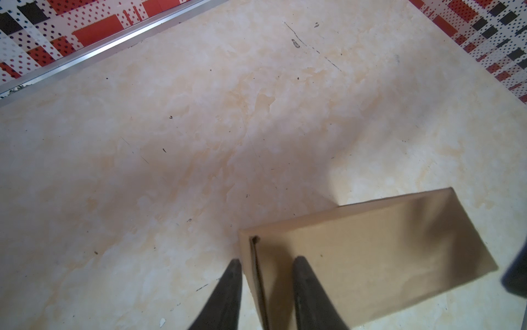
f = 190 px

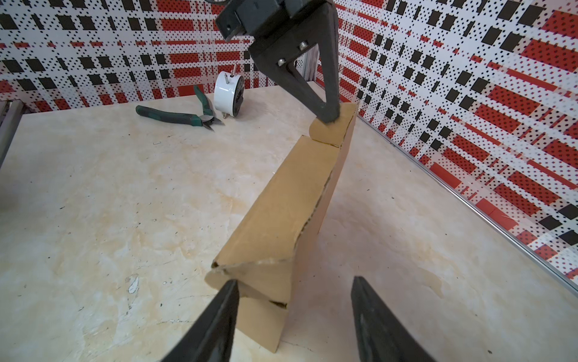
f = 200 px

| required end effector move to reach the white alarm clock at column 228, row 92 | left by 131 mm, up by 44 mm and forward by 397 mm |
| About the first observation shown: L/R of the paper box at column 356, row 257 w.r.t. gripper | right |
